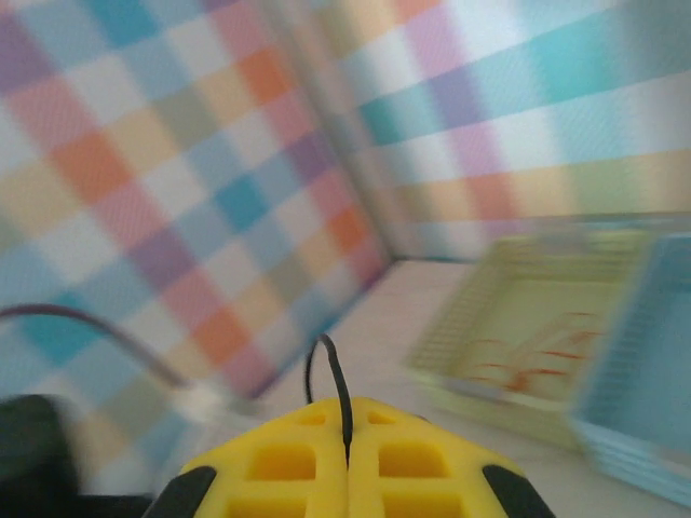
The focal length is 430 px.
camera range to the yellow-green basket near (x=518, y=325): 60 cm
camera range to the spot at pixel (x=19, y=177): 59 cm
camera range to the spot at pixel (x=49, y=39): 60 cm
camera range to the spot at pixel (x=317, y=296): 89 cm
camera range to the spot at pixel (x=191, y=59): 72 cm
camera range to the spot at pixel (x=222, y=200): 76 cm
